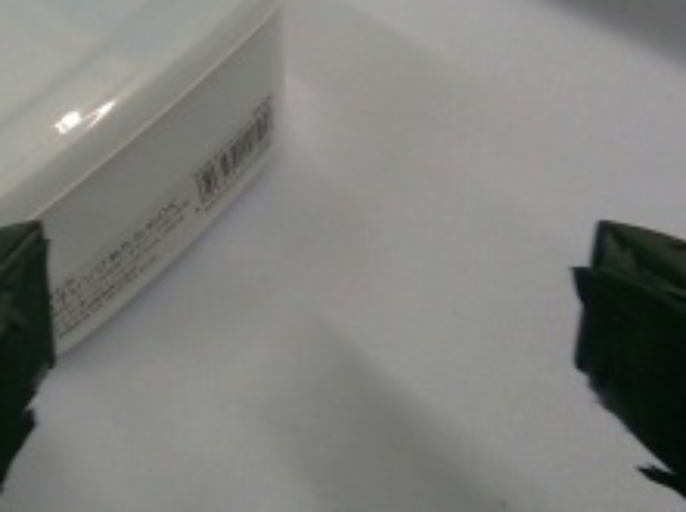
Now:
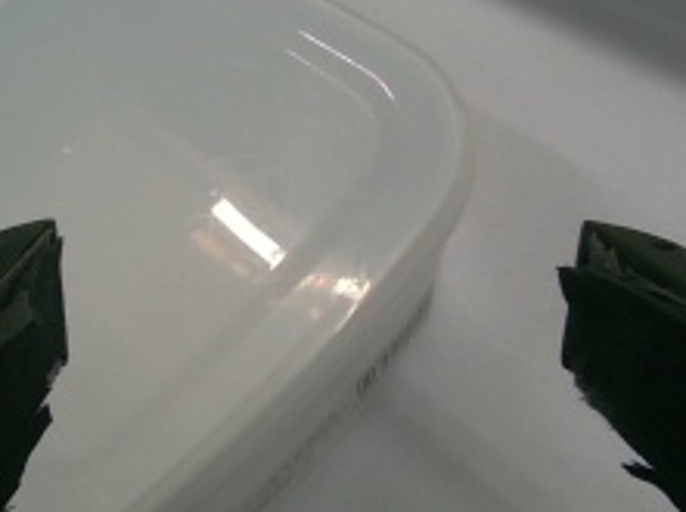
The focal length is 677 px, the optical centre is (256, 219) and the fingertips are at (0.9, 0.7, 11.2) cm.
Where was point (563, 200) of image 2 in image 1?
[419, 76]
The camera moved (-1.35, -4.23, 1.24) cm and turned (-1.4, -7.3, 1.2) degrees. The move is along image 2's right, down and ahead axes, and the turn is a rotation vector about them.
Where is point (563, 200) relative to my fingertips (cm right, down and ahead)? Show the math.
Match in image 1: (419, 76)
Lens distortion: small
Corrected for the turn = (419, 76) rotated by (1.4, 7.3, -1.2) degrees = (511, 48)
Shift in y = 48 − 200 = -152 px
Pixels from centre = 48 − 219 = -171 px
Depth = (focal length × move down − pixels from centre × move ahead) ÷ shift = (677 × (-4.23) − (-171) × 1.24) ÷ (-152) = (-2863.71 − (-212.04)) ÷ (-152) = -2651.67 ÷ (-152) = 17.4 cm
Right of the camera = (x − centre x) × depth ÷ focal length = (563 − 256) × 17.4 ÷ 677 = 7.9 cm
Down from the camera = (y − centre y) × depth ÷ focal length = (200 − 219) × 17.4 ÷ 677 = -0.5 cm
From the fingertips = (right, down, depth) − fingertips = (7.9, -0.5, 17.4) − (0.9, 0.7, 11.2) = (7.0, -1.2, 6.2) cm
Between the fingers? no
